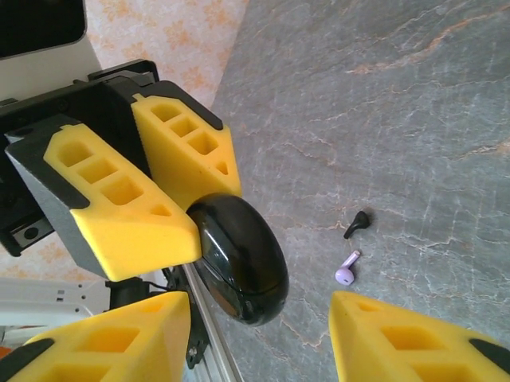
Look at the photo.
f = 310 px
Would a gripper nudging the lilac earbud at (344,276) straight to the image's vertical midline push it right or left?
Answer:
left
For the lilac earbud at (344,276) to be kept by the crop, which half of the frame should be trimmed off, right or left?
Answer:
left
